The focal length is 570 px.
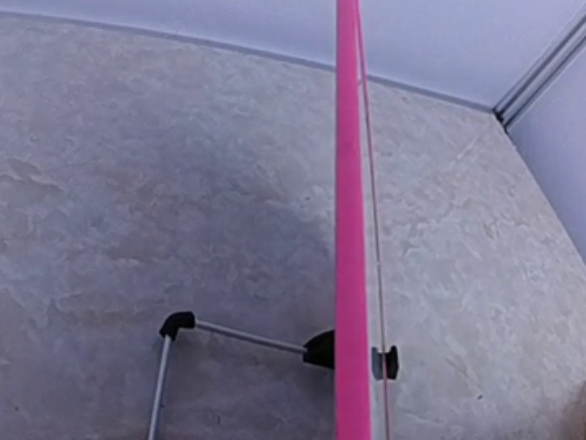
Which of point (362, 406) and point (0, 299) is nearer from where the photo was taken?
point (362, 406)

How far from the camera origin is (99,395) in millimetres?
320

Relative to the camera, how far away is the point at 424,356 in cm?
45.8

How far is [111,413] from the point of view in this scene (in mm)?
316

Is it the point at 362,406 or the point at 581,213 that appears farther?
the point at 581,213

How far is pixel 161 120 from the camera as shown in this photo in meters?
0.496

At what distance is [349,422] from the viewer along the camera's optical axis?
93mm

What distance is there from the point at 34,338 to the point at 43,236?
79mm

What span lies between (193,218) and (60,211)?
10.4 cm

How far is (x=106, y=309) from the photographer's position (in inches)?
14.13

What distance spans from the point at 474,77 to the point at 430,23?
147 millimetres

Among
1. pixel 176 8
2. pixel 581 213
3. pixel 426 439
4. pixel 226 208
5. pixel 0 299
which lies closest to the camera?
pixel 0 299

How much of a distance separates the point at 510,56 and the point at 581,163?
19.5 centimetres

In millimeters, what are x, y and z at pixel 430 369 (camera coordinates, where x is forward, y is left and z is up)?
(451, -113, -123)

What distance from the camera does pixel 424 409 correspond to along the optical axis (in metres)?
0.421

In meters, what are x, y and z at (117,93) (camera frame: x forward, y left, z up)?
(0.492, 0.158, 0.114)

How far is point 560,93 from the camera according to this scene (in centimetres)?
82.5

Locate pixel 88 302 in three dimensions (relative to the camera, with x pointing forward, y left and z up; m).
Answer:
(0.355, 0.134, -0.052)

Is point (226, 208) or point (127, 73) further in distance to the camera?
point (127, 73)

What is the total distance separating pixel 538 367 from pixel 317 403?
0.261 m

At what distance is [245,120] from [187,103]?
6.0 centimetres

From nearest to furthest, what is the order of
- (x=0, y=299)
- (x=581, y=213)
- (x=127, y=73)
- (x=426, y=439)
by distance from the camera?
(x=0, y=299) < (x=426, y=439) < (x=127, y=73) < (x=581, y=213)

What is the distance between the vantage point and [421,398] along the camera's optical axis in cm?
42.7
